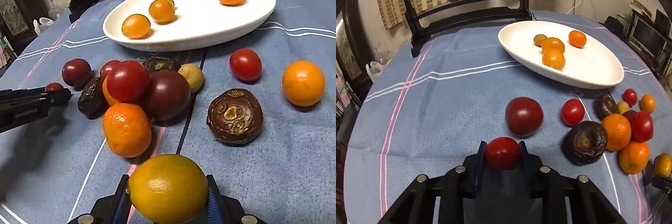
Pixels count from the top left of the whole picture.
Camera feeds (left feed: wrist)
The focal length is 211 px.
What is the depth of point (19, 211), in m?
0.166
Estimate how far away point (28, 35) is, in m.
1.345
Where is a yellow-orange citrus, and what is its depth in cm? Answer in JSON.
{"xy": [167, 188], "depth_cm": 9.4}
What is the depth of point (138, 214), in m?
0.139
